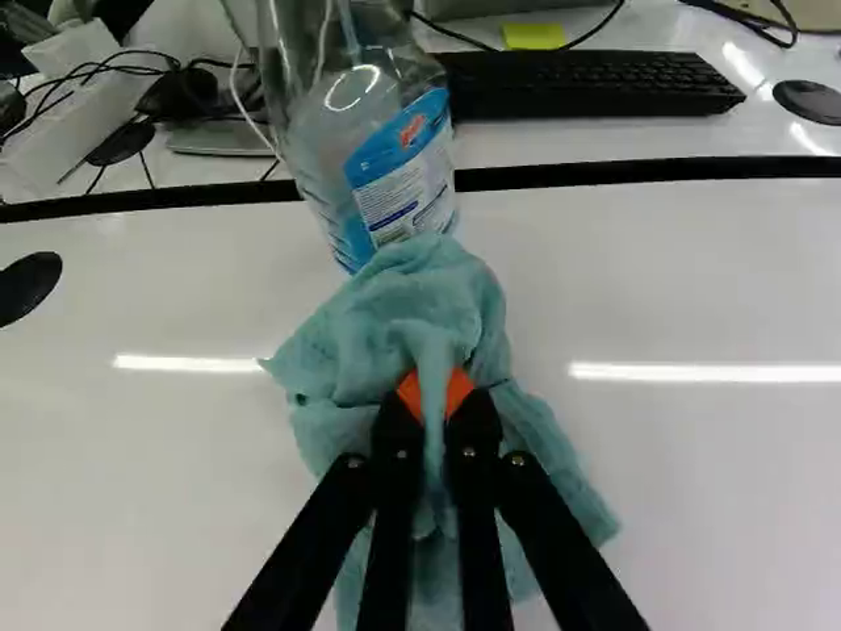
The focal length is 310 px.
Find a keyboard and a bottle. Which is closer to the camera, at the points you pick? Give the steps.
Keyboard: pixel (518, 84), depth ≈ 32.4 cm
Bottle: pixel (358, 99), depth ≈ 16.0 cm
Depths: 16.0 < 32.4
Closer to the camera: bottle
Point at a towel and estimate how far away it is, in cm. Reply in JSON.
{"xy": [422, 308], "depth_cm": 15.3}
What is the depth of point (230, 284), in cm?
27.0
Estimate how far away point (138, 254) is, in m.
0.296
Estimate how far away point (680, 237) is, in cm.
25.8
